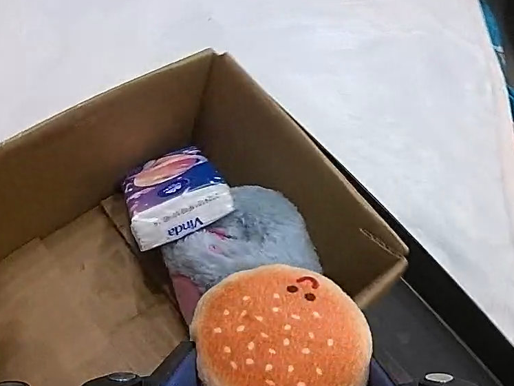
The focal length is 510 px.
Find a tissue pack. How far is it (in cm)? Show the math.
Position in the image: (177, 209)
Endpoints: (128, 214), (222, 177)
Size in the image = √((222 − 128)² + (214 − 177)²) = 101 px
Actual size ≈ 5.0 cm
Depth = focal length × actual size ÷ size in the image = 510 × 5.0 ÷ 101 = 25.2 cm
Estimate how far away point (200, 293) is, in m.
0.24
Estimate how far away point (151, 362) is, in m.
0.27
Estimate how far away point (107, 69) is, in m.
0.37
